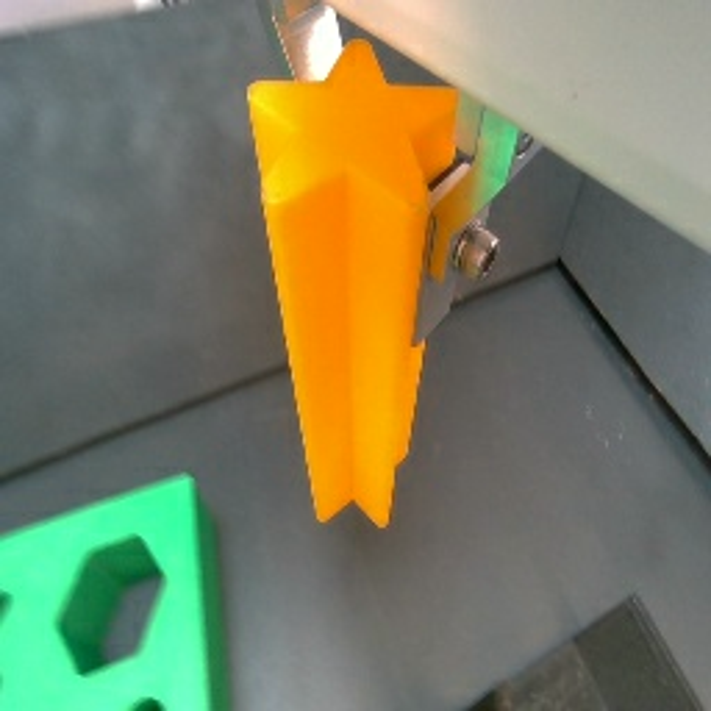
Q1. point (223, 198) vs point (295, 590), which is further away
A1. Point (223, 198) lies farther out.

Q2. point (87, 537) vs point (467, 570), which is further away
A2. Point (467, 570) lies farther out.

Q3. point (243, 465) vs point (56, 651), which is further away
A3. Point (243, 465) lies farther out.

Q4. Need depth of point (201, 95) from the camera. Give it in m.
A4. I'd estimate 0.30 m.

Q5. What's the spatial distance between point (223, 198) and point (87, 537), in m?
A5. About 0.19 m.

